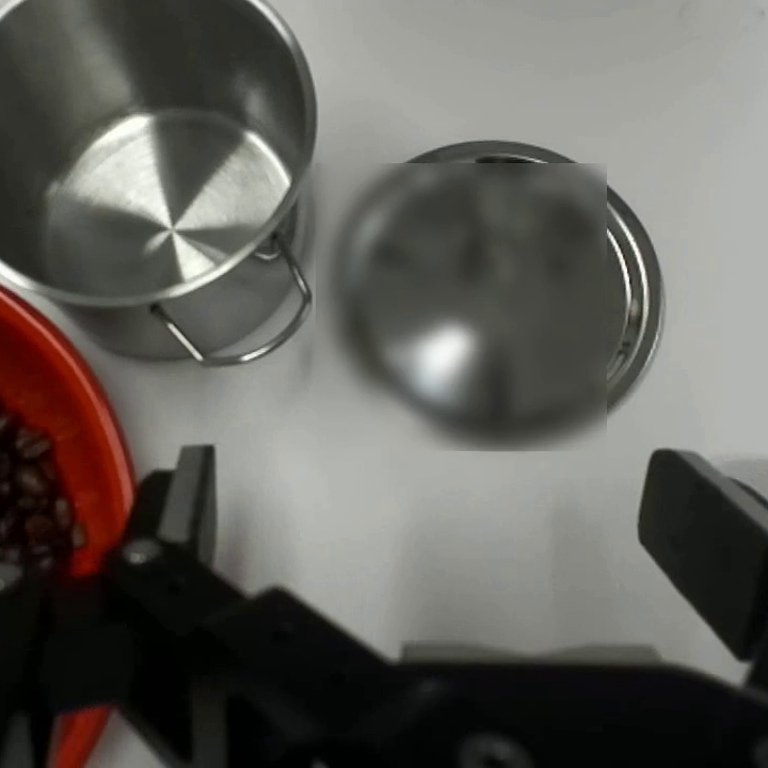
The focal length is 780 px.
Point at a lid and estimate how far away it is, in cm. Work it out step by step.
Location: (504, 310)
Endpoints: (339, 300), (624, 300)
Apparent size = 624 - 339 = 285 px
Physical size: about 8.7 cm
Distance = focal length * physical size / apparent size = 780 * 8.7 / 285 = 23.8 cm
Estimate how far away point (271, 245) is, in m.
0.19
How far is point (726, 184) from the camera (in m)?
0.25
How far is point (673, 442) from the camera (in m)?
0.23
